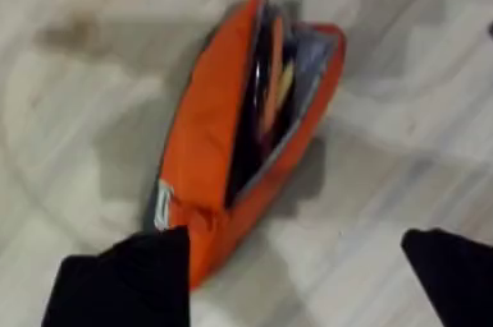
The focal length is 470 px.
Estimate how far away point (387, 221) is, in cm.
43.1
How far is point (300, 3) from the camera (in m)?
0.384
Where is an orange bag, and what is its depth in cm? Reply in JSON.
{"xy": [222, 182], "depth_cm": 30.9}
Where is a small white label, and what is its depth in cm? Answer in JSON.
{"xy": [164, 190], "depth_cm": 36.2}
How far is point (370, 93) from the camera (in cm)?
40.5
